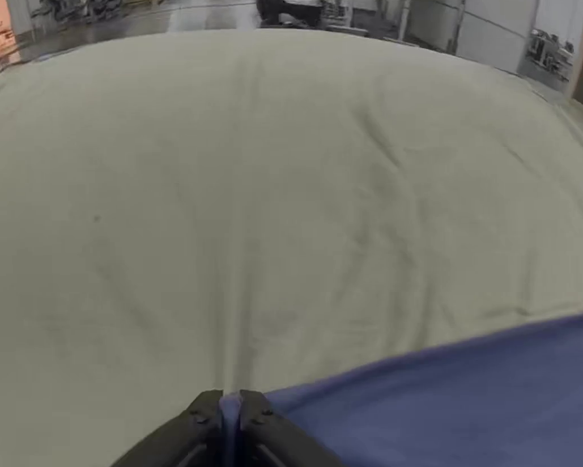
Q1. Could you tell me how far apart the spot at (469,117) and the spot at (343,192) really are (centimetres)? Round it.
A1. 30cm

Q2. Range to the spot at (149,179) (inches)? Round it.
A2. 8in

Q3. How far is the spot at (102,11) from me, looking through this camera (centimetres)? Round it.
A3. 416cm

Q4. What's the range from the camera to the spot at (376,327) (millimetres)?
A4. 145mm

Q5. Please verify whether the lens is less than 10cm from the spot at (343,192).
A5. nope

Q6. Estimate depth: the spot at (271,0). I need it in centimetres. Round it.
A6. 297cm

